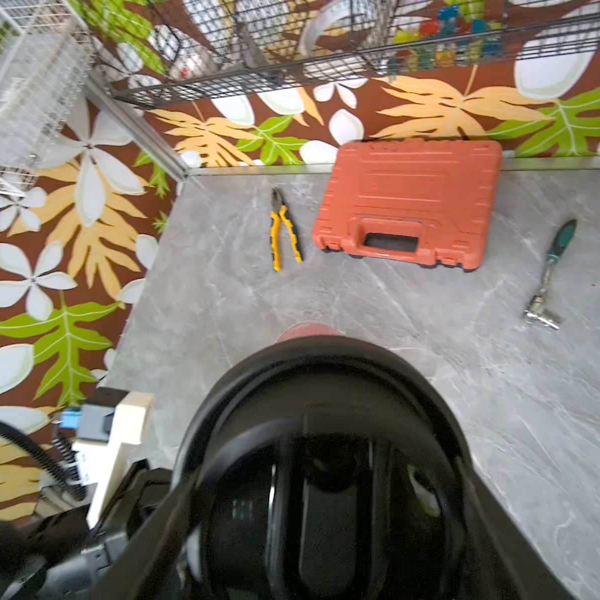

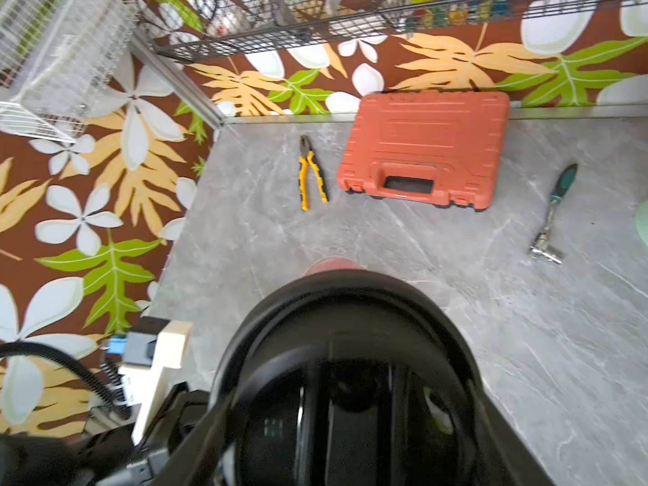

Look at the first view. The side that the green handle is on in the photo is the right.
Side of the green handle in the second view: right.
